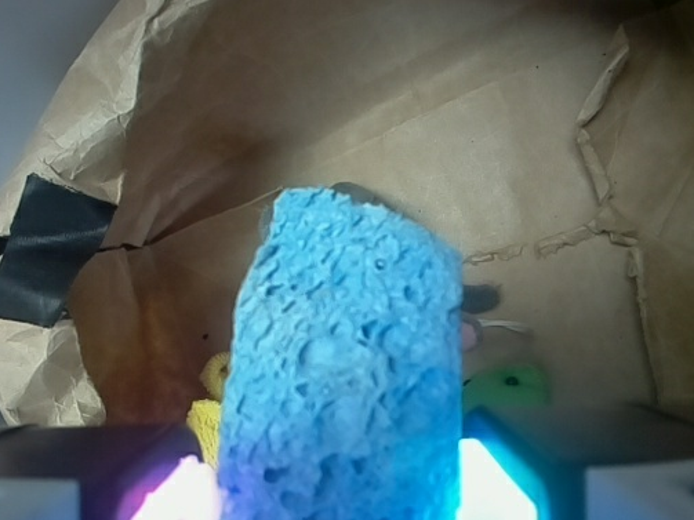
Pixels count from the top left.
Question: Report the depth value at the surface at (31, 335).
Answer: approx. 111 millimetres

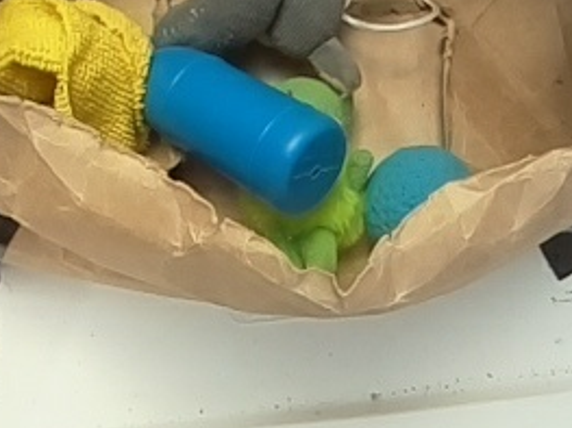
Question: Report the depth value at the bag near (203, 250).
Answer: approx. 155 millimetres

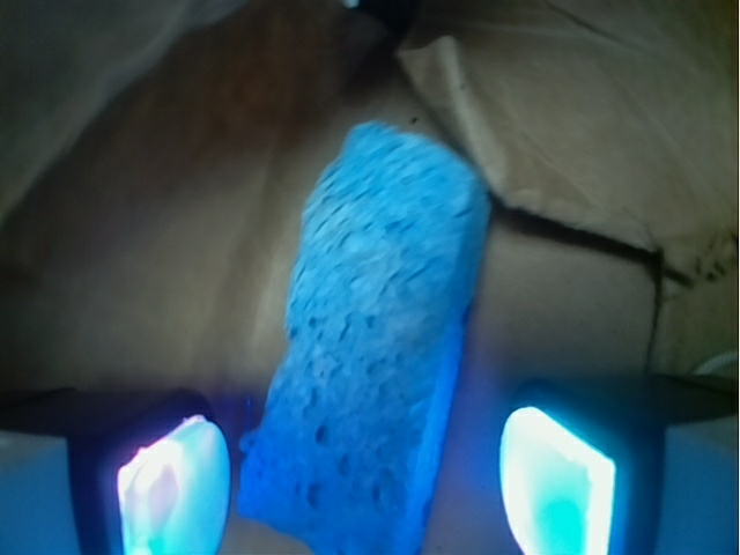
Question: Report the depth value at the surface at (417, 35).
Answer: approx. 93 millimetres

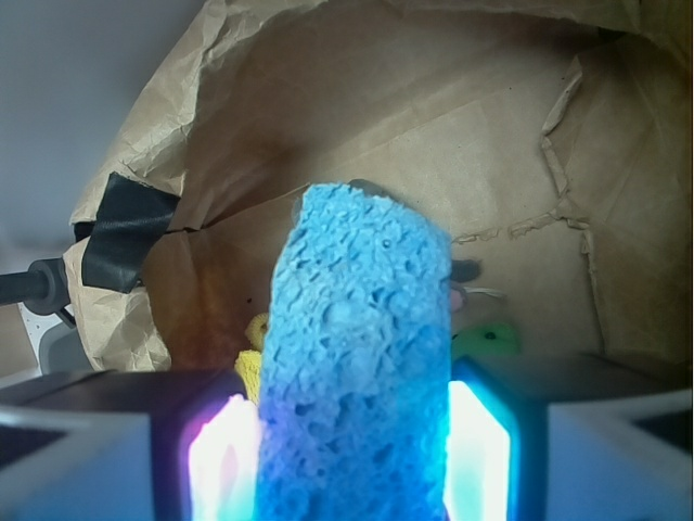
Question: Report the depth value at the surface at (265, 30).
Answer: approx. 111 millimetres

